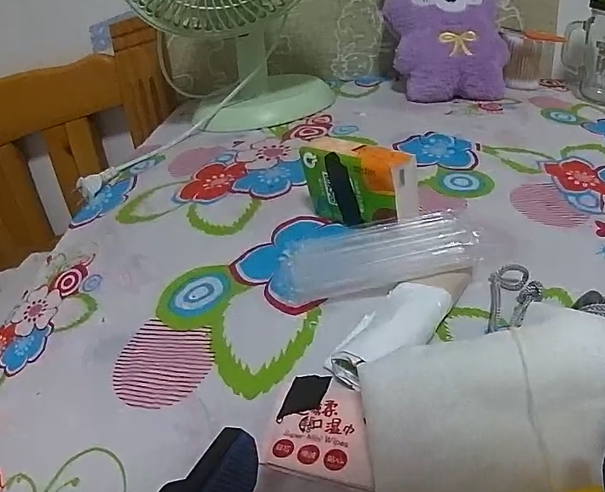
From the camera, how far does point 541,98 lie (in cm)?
51.5

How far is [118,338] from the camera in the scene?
0.807 feet

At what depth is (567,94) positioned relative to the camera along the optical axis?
0.533 meters

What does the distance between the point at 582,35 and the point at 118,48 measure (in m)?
0.618

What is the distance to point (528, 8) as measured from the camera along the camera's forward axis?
0.561 meters

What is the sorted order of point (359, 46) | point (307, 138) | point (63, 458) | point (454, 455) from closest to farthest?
point (454, 455) → point (63, 458) → point (307, 138) → point (359, 46)

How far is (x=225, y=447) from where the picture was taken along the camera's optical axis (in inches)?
3.95

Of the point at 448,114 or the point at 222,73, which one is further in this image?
the point at 222,73

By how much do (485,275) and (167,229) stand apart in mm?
224

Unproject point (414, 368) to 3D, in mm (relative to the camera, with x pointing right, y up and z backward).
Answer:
(35, -39, -142)

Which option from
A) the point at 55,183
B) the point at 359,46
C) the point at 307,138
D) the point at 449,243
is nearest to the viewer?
the point at 449,243

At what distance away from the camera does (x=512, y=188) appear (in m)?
0.321

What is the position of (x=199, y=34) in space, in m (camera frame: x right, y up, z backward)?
(-0.113, 0.208, -0.429)

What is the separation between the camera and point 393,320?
8.11 inches

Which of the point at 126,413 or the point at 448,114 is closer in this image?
the point at 126,413

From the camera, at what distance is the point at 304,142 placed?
0.445 metres

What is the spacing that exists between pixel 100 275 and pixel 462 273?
0.235m

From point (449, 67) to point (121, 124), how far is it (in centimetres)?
48.2

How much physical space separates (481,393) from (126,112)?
646 millimetres

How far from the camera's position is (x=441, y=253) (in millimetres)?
234

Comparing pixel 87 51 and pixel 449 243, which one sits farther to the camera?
pixel 87 51

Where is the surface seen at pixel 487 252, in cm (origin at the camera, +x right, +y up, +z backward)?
(10.8, -0.3, -26.0)

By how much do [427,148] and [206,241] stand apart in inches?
8.20
